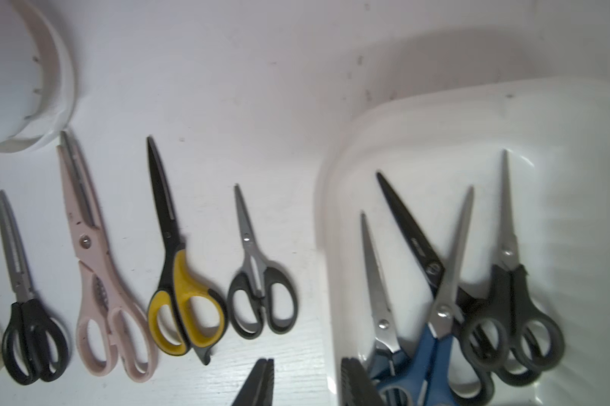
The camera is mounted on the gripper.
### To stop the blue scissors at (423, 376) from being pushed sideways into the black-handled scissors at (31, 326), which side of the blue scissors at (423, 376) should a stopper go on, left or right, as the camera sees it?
left

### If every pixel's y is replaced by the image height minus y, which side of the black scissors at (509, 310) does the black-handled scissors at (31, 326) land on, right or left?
left

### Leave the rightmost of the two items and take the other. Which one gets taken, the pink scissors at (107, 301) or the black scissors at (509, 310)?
the pink scissors

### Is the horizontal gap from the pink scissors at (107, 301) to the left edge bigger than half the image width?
no

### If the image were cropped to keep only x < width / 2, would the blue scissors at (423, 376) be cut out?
yes

